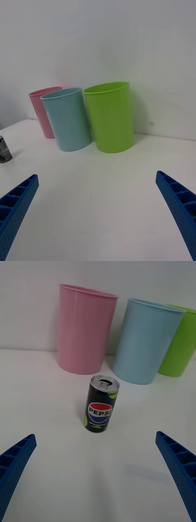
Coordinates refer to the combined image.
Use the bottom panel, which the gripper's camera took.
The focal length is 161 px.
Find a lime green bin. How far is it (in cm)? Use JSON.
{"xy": [180, 342], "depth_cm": 53.0}
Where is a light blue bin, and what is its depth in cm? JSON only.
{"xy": [144, 341], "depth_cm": 43.6}
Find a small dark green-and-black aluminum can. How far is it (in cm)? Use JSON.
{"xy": [101, 409], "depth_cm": 28.2}
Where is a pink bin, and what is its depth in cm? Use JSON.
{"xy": [83, 329], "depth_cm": 42.5}
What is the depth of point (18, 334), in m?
0.545
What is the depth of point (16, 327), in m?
0.531
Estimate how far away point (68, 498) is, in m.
0.210
